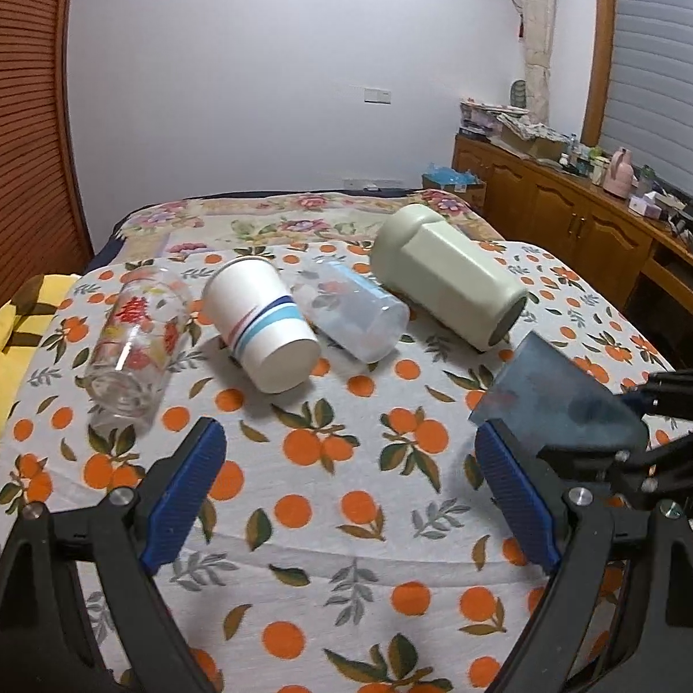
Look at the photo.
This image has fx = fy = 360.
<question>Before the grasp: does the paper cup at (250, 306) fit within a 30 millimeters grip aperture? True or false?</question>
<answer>False.</answer>
